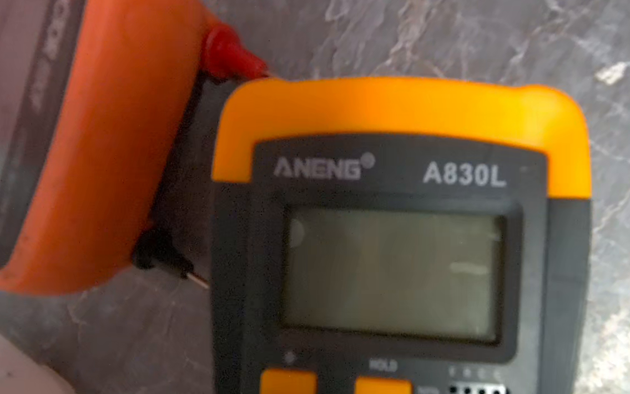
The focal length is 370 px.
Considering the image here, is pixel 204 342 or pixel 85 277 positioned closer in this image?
pixel 85 277

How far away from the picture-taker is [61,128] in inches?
3.34

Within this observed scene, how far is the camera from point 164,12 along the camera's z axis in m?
0.088

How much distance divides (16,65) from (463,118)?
3.54 inches

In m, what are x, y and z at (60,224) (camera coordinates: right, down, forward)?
(-0.052, 0.006, 0.089)

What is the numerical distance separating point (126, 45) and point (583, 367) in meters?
0.122

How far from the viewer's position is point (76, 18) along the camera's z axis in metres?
0.084

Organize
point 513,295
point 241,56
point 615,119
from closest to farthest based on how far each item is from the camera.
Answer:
point 513,295 < point 615,119 < point 241,56

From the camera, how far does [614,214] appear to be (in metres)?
0.080

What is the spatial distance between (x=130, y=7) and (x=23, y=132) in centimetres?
3.3

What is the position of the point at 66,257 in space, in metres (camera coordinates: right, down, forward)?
(-0.054, 0.013, 0.092)

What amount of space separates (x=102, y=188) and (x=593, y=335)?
0.389 ft

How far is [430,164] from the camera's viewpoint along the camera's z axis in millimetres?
61

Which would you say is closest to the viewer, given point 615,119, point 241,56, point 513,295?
point 513,295

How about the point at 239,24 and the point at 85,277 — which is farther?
the point at 239,24

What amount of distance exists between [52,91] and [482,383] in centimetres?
9.6

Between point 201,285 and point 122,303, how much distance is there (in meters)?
0.031

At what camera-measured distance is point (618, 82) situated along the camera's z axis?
0.082 meters

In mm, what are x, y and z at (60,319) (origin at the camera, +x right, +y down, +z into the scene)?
(-87, 41, 142)

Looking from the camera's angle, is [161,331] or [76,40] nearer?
[76,40]

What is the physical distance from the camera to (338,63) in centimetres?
10.9

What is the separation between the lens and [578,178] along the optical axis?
0.186ft

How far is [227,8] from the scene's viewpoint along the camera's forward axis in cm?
12.2
